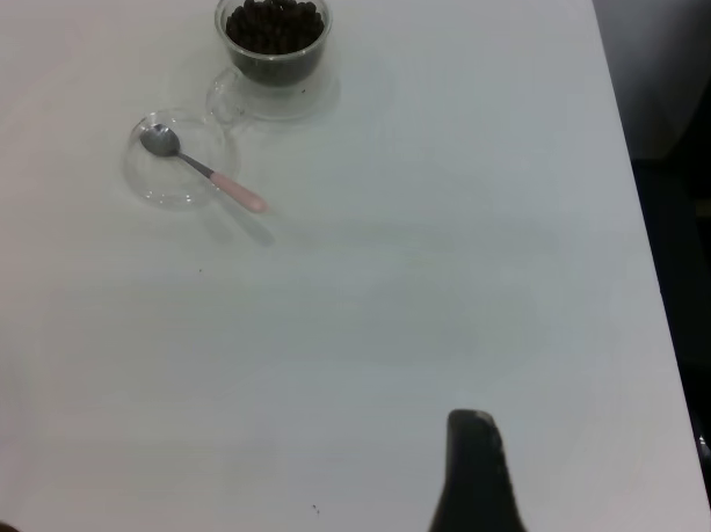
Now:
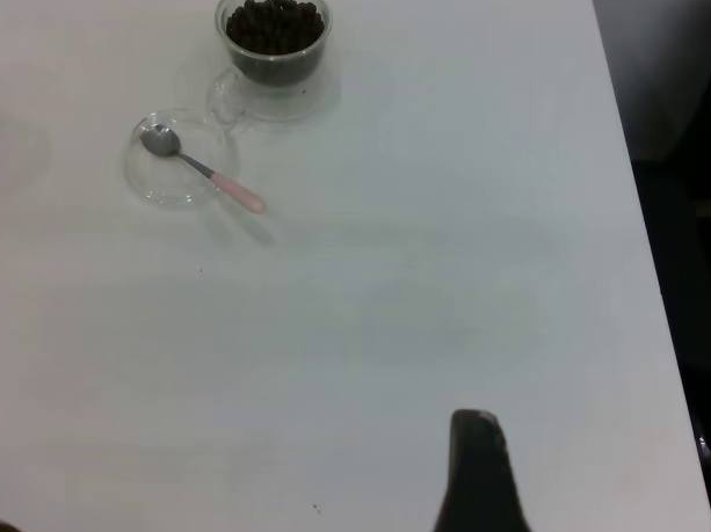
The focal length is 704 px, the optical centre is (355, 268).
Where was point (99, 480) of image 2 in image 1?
[98, 480]
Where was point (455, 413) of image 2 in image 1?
[451, 413]
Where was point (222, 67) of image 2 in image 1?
[221, 67]
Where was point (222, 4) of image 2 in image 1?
[221, 3]
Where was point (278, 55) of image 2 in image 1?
[278, 54]
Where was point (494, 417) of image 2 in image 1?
[491, 417]
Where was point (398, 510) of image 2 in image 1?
[397, 510]
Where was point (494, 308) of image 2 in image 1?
[494, 308]
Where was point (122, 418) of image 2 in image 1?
[121, 418]
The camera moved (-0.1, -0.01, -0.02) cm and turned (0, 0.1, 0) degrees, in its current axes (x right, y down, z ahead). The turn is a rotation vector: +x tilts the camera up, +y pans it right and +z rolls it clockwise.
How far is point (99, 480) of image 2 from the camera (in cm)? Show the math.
In image 1: (98, 480)
Lens distortion: small
Corrected for the turn = (98, 480) rotated by (0, -0.1, 0) degrees = (97, 480)
Parallax in x = 97 - 99 = -2 px, too small to triangulate
Depth by eye ≈ 43.6 cm
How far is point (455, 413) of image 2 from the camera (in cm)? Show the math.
In image 1: (451, 413)
Lens distortion: small
Corrected for the turn = (451, 413) rotated by (0, -0.1, 0) degrees = (450, 413)
Parallax in x = 450 - 455 = -5 px, too small to triangulate
Depth by eye ≈ 46.7 cm
